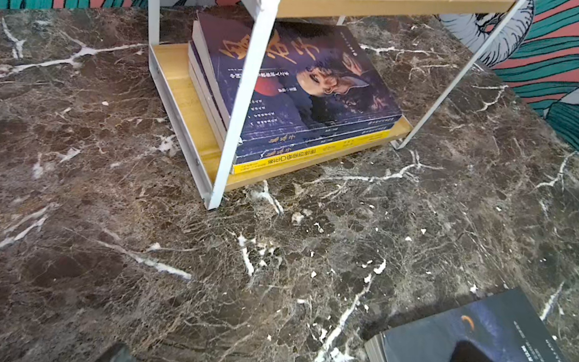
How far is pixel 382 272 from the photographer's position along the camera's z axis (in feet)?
1.148

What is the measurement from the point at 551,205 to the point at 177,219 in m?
0.550

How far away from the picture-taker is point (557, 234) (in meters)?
0.474

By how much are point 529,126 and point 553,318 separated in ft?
1.244

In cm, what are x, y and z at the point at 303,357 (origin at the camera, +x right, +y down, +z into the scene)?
(1.2, 14.1, 28.2)

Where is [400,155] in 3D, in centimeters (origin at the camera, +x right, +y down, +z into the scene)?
(15.6, -3.4, 46.0)

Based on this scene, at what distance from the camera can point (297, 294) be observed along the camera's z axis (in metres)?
0.310

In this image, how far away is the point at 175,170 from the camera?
342 mm

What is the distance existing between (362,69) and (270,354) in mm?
310

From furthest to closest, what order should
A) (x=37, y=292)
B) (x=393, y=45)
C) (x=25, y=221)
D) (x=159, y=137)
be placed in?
(x=393, y=45), (x=159, y=137), (x=25, y=221), (x=37, y=292)

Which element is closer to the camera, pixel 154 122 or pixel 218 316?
pixel 218 316

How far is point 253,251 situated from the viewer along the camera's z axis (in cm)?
32.0

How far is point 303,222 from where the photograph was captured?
0.353 meters

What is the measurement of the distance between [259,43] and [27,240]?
9.61 inches

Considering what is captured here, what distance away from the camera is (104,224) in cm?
29.1

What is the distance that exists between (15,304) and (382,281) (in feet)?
1.045

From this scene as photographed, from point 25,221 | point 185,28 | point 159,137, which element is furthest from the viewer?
point 185,28

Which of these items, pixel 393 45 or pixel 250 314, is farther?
pixel 393 45

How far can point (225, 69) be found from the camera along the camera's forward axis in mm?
321

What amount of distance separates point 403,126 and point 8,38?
0.488 metres

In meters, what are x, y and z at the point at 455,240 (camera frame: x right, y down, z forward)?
(0.206, 0.068, 0.404)

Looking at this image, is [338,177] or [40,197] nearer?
[40,197]

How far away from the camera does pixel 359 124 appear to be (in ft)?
1.166
